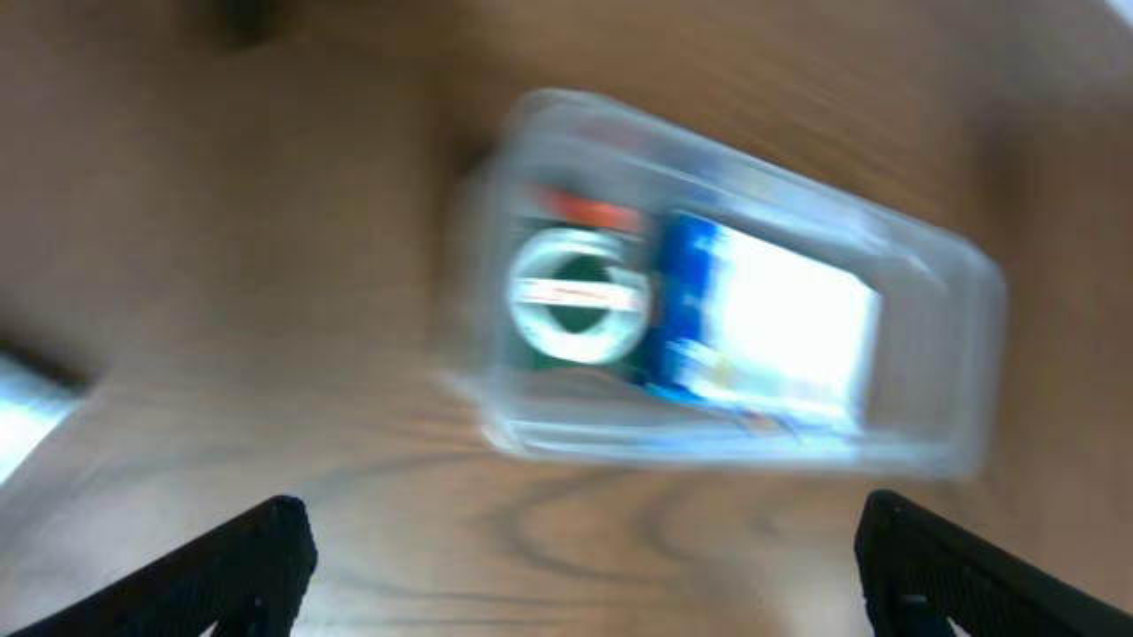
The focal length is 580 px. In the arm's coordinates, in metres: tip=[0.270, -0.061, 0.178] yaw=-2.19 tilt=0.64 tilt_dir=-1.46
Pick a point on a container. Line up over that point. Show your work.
Container: pixel (579, 409)
Spot straight below the gripper: (363, 375)
Offset right in the image ~ 0.113 m
Offset up in the image ~ -0.024 m
Image right, in the arm's axes = (cos(yaw), sin(yaw)) = (cos(-2.19), sin(-2.19)) = (-0.580, -0.814)
Image up, in the arm's axes = (-sin(yaw), cos(yaw)) = (0.814, -0.580)
Move = offset right * image right + offset up * image up = 0.113 * (-0.580, -0.814) + (-0.024) * (0.814, -0.580) = (-0.085, -0.078) m
Target = tip + move = (0.270, -0.061) + (-0.085, -0.078) = (0.185, -0.139) m
Distance to move = sqrt((-0.085)**2 + (-0.078)**2) = 0.115 m
Lined up already (within 0.02 m)? 0.115 >= 0.02, so no
